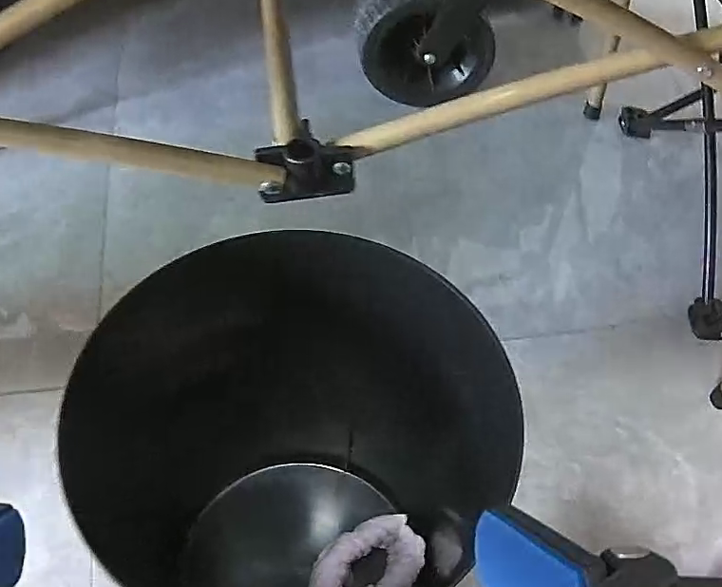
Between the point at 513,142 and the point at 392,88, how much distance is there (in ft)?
0.531

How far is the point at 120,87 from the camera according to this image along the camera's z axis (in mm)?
894

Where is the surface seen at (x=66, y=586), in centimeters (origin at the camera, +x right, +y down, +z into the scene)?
(-23.5, 24.0, 50.8)

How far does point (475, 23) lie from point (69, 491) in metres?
0.689

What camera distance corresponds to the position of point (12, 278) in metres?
0.694

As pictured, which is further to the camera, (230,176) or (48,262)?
(48,262)

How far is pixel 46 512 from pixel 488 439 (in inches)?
15.68

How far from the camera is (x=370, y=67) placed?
824mm

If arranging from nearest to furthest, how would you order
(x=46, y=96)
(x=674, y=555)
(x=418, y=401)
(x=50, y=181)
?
(x=418, y=401) < (x=674, y=555) < (x=50, y=181) < (x=46, y=96)

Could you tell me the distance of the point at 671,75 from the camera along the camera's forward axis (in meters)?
0.978

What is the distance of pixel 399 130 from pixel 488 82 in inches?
24.67

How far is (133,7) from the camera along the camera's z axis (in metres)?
1.030

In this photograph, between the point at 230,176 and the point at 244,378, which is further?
the point at 244,378

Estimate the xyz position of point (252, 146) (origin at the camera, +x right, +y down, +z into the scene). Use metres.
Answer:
(-0.126, -0.175, 0.827)

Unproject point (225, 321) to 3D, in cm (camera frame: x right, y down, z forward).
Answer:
(-8.0, 1.6, 41.4)

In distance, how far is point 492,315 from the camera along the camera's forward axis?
2.281 ft

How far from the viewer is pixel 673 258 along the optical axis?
2.482 feet

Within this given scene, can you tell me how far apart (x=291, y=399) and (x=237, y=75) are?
55.9cm

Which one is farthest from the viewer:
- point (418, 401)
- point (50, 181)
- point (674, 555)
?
point (50, 181)

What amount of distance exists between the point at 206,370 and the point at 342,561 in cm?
17.8

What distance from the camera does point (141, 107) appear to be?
0.871 metres

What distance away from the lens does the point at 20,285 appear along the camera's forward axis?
69.0 centimetres

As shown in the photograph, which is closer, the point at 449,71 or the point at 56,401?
the point at 56,401
